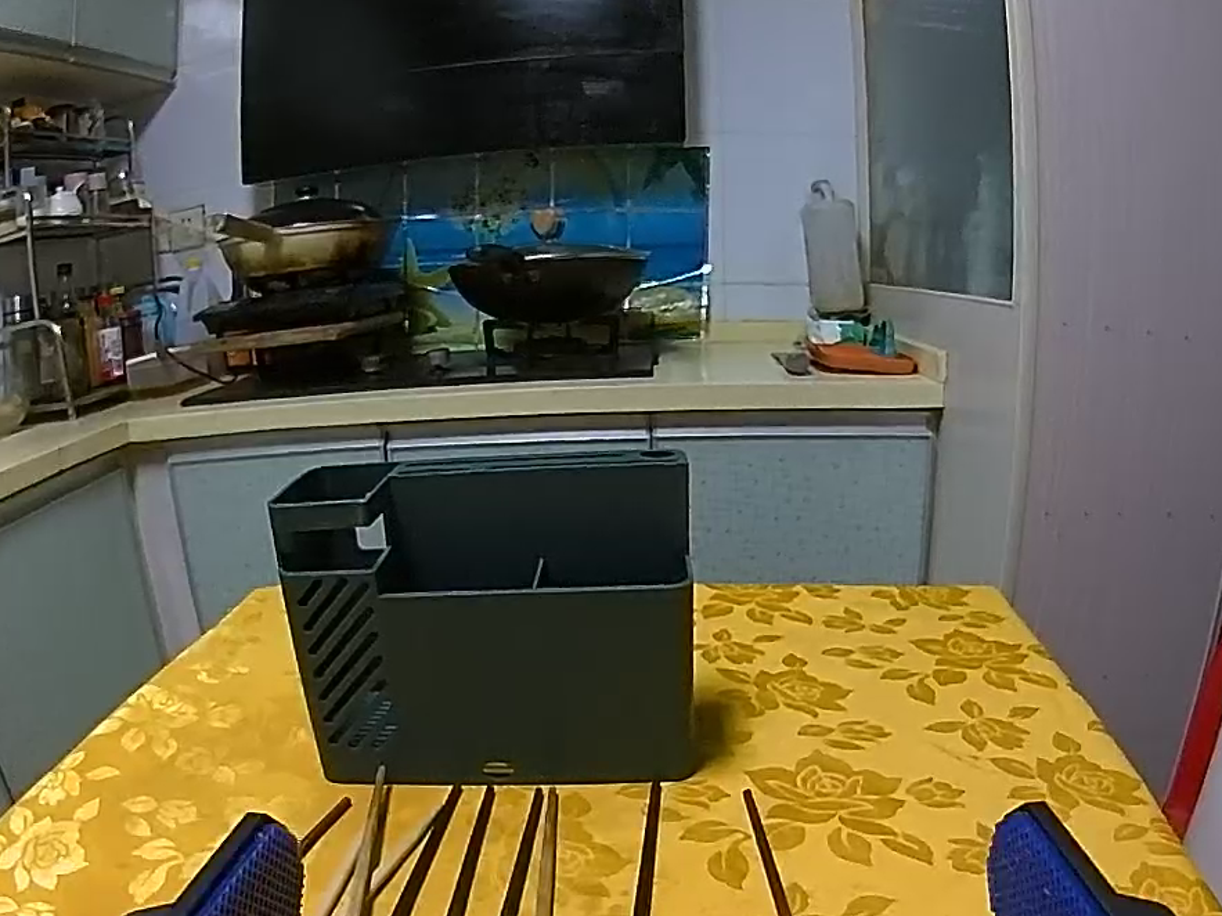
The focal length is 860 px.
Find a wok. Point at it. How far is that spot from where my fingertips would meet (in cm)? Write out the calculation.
Where the fingertips would meet: pixel (651, 821), depth ~ 12.9 cm
Wok: pixel (550, 285), depth ~ 119.7 cm
Forward = object depth - fingertip depth = 119.7 - 12.9 = 106.8 cm
Right of the fingertips ~ -13.9 cm
Down from the fingertips ~ -47.8 cm
Total distance = sqrt(forward**2 + right**2 + down**2) = sqrt(106.8**2 + (-13.9)**2 + (-47.8)**2) = 117.8 cm
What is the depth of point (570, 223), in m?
1.526
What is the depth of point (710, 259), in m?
1.548
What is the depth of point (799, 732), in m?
0.491
